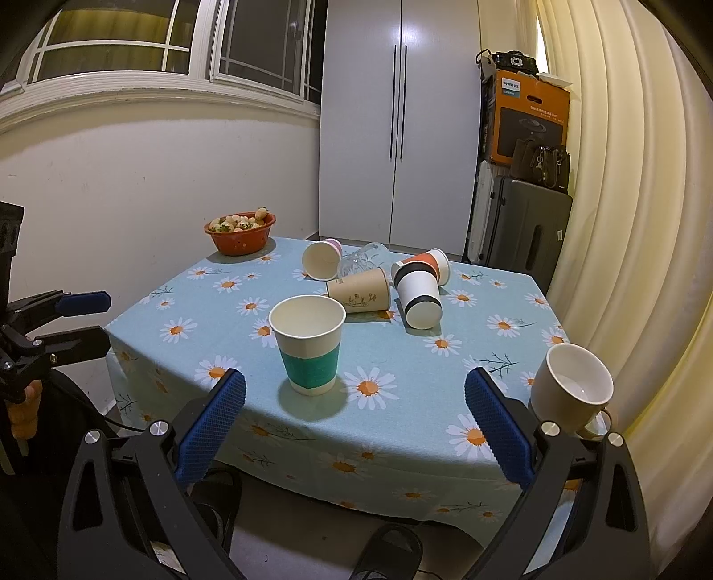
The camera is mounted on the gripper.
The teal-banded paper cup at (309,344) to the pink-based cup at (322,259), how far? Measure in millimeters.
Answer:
About 290 mm
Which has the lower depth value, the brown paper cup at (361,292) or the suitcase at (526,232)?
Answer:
The brown paper cup
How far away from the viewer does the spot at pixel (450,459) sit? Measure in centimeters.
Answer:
About 21.6 cm
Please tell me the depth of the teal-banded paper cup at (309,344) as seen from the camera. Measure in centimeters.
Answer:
About 23.9 cm
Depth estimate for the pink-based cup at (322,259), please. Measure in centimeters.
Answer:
About 50.6 cm
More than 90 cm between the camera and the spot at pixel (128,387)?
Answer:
No
